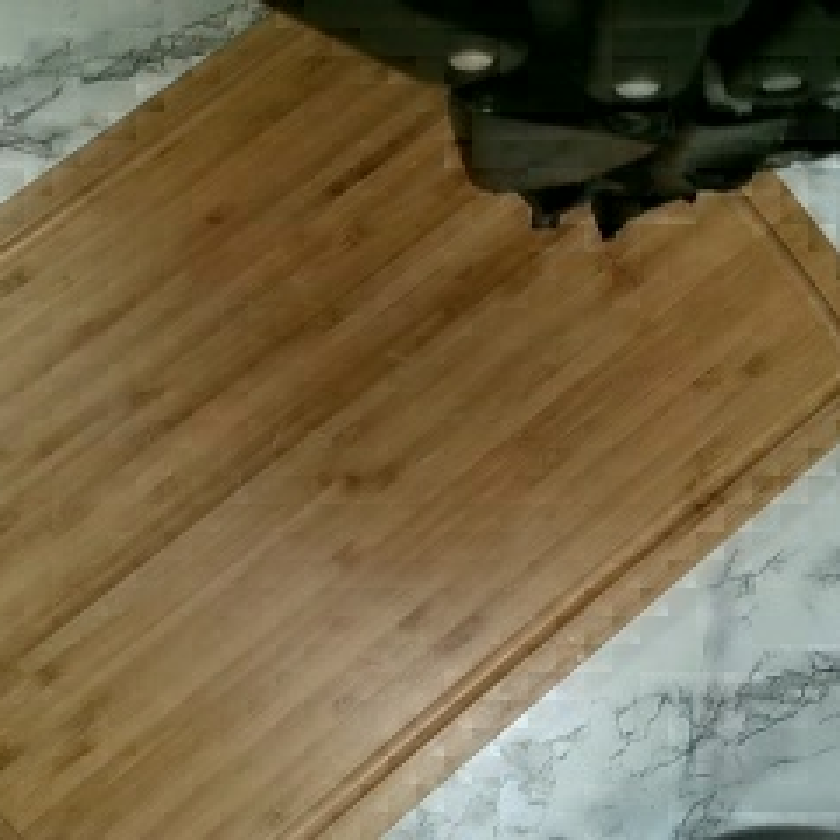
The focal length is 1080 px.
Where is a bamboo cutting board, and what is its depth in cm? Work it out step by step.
Position in the image: (316, 456)
Edges: (92, 142), (511, 720)
Span in the image = sqrt((511 - 92)^2 + (720 - 142)^2) = 714 px
Real span ≈ 29.5 cm
Distance from the camera = focal length * real span / span in the image = 1080 * 29.5 / 714 = 44.6 cm
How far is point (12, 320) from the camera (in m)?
0.45
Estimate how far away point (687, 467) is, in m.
0.43
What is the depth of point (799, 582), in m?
0.43
